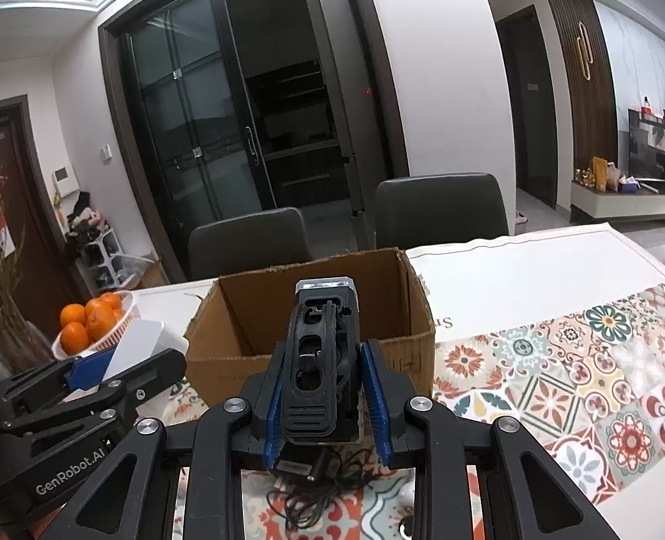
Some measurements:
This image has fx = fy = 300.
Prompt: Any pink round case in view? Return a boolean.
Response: false

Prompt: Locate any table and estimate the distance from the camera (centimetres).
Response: (538,274), 45.8 cm

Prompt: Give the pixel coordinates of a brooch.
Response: no brooch in this image

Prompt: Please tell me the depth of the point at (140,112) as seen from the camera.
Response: 129.6 cm

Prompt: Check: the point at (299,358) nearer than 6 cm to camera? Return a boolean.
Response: false

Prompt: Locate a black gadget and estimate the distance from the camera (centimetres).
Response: (318,365), 9.7 cm

